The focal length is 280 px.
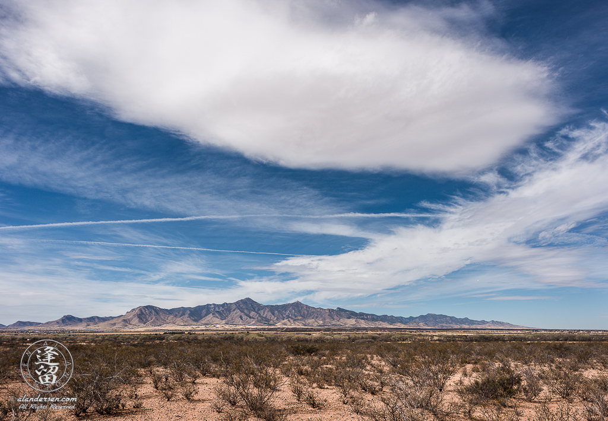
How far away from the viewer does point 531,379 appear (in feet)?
49.2

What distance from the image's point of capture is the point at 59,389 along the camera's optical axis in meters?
13.5

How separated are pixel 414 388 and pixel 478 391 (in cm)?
654

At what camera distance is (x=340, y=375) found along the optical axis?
1728 cm

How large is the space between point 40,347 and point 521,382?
2709 cm

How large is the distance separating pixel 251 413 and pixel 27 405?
9.54 meters

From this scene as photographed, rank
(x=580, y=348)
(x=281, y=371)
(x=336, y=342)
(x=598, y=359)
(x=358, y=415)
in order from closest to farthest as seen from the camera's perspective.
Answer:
(x=358, y=415), (x=281, y=371), (x=598, y=359), (x=580, y=348), (x=336, y=342)

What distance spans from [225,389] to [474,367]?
21.2 m

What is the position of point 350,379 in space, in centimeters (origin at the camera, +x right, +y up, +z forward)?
(283, -1025, 1717)

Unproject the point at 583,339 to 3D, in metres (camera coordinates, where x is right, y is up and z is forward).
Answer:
(69.39, -32.01, 70.12)

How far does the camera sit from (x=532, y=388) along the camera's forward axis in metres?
14.6

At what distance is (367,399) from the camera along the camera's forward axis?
49.6ft

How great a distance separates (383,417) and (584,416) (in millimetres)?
8550

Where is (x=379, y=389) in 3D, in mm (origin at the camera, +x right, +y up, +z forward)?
(4476, -10668, 16859)

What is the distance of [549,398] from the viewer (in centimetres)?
1420

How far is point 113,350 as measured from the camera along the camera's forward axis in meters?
29.5

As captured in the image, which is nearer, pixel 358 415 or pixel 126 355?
pixel 358 415

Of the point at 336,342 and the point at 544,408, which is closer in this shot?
the point at 544,408

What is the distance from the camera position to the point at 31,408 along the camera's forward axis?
1112 cm

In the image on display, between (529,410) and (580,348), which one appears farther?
(580,348)

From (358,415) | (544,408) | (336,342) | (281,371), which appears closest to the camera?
(544,408)

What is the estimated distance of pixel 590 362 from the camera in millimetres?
27766

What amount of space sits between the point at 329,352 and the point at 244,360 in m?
17.1
